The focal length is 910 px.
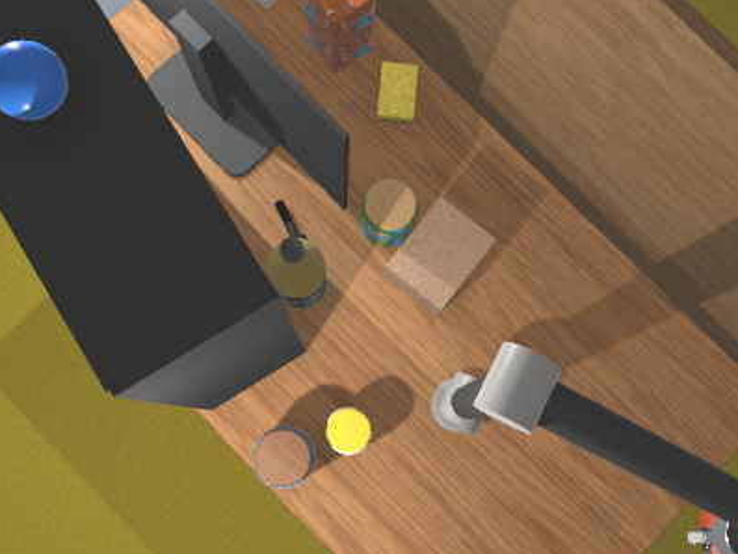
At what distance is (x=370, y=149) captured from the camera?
143.4cm

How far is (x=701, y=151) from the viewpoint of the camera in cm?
108.4

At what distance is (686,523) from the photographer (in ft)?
6.479

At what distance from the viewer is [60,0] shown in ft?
2.726

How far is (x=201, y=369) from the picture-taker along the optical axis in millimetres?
917

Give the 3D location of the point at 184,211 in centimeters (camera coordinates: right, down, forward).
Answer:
(-16.2, -5.8, 80.2)

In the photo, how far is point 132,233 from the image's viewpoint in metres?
0.798

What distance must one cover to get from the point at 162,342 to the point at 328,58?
2.501 feet

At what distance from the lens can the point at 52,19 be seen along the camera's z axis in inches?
32.59

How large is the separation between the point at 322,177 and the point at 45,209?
21.01 inches

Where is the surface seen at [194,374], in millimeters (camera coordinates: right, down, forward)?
(-177, 99, 923)

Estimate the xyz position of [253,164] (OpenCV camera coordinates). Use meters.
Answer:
(-0.179, -0.175, 1.415)

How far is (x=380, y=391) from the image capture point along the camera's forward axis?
1.372 metres

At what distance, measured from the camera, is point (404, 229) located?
4.300ft
